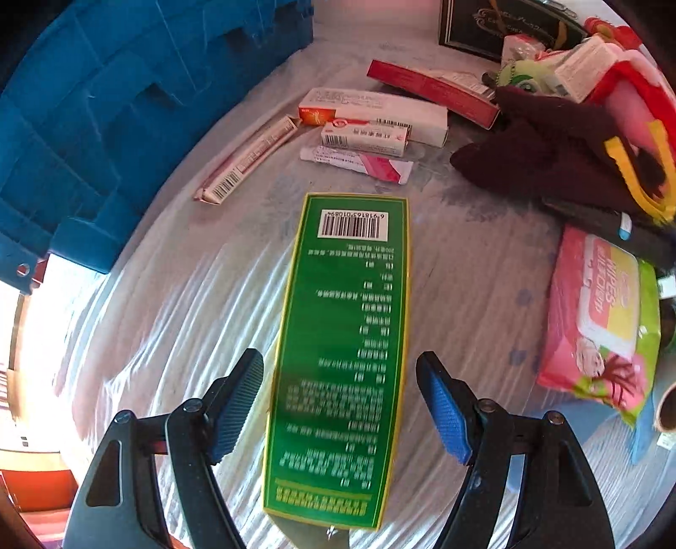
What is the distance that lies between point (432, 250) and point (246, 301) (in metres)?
0.114

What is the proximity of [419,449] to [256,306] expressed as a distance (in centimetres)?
12.1

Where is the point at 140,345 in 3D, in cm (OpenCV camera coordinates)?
(-14.2, 4.3, 14.4)

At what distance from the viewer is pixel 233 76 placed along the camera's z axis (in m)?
0.207

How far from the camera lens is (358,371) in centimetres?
9.3

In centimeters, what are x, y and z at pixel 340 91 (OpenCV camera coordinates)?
(0.3, -16.9, 17.9)

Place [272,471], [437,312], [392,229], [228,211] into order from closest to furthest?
[272,471] → [392,229] → [437,312] → [228,211]

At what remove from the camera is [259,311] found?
0.472 feet

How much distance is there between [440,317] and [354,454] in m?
0.084

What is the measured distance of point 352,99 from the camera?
174 millimetres

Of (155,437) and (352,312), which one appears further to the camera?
(352,312)

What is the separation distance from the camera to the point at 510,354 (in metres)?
0.121

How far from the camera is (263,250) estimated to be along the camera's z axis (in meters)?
0.157

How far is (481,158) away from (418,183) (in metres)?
0.049

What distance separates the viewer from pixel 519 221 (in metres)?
0.147

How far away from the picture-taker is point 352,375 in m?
0.093

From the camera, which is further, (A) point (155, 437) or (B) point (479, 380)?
(B) point (479, 380)

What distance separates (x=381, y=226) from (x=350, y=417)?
3.16 inches

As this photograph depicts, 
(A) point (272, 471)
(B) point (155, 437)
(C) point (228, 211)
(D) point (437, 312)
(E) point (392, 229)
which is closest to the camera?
(B) point (155, 437)

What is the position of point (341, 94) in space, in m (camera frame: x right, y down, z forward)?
(0.004, -0.162, 0.177)

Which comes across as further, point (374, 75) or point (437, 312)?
point (374, 75)

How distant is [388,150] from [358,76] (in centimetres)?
15.1

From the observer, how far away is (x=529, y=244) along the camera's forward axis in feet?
0.462
